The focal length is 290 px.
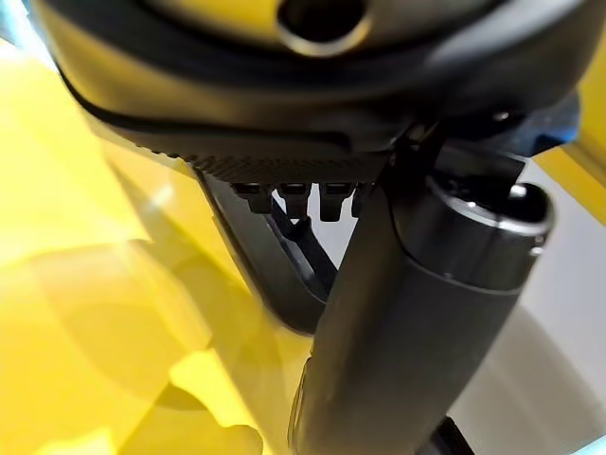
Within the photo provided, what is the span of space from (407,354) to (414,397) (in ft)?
0.050

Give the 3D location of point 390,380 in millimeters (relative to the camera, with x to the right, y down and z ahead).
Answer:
(19, 35, 72)

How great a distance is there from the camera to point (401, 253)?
5.9 cm

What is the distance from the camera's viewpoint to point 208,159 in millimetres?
67

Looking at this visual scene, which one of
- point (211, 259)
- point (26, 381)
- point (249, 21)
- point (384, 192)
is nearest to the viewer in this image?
point (249, 21)

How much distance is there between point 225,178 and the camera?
0.276ft

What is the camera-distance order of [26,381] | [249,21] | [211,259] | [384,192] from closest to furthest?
1. [249,21]
2. [384,192]
3. [26,381]
4. [211,259]

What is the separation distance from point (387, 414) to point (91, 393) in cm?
11.1

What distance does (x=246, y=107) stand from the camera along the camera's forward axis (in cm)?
4.9

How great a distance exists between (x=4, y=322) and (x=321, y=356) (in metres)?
0.114

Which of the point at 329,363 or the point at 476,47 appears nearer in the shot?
the point at 476,47

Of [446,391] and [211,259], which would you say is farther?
[211,259]

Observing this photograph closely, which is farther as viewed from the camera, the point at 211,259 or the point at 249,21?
the point at 211,259

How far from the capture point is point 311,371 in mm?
93

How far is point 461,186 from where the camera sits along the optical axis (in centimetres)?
5.5

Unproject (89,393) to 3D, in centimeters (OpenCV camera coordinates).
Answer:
(-8.7, 5.8, 10.9)

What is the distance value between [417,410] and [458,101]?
0.074m

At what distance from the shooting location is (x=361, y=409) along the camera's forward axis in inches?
3.13

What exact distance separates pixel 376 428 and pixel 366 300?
42 millimetres

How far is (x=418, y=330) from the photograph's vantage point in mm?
64

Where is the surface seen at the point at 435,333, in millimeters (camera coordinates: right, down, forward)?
(26, 20, 63)

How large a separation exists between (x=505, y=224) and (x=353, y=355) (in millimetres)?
47

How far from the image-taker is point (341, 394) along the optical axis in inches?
3.18
